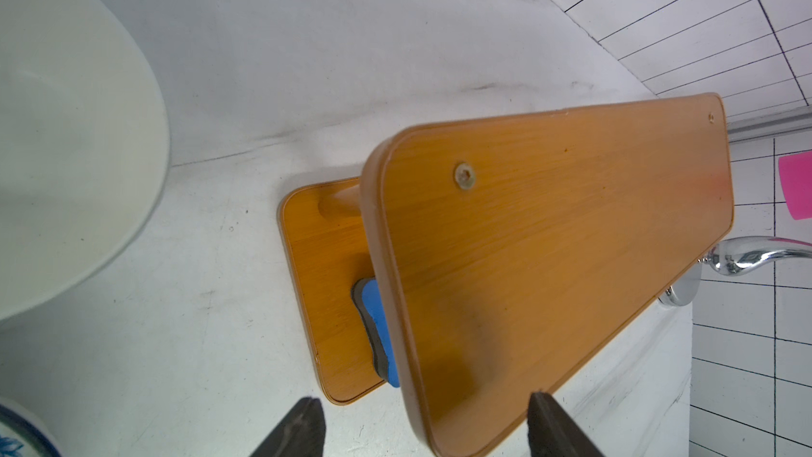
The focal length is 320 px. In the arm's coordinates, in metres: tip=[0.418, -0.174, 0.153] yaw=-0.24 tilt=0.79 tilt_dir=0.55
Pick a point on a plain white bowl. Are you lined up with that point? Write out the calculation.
Plain white bowl: pixel (38, 133)
Going straight down, the gripper lands at: (417, 407)
Offset right in the picture ≈ -0.112 m
Offset up in the picture ≈ 0.092 m
Picture right, in the arm's axes = (cos(yaw), sin(yaw)) = (cos(-0.24), sin(-0.24)) = (0.971, -0.238)
Picture up, in the arm's axes = (-sin(yaw), cos(yaw)) = (0.238, 0.971)
Move = offset right × picture right + offset up × picture up = -0.112 × (0.971, -0.238) + 0.092 × (0.238, 0.971) = (-0.087, 0.116) m
Goal = tip + move = (0.418, -0.174) + (-0.087, 0.116) = (0.331, -0.058) m
Length of the move = √((-0.087)² + 0.116²) = 0.145 m
Lined up (within 0.02 m)? 0.145 ≥ 0.02, so no
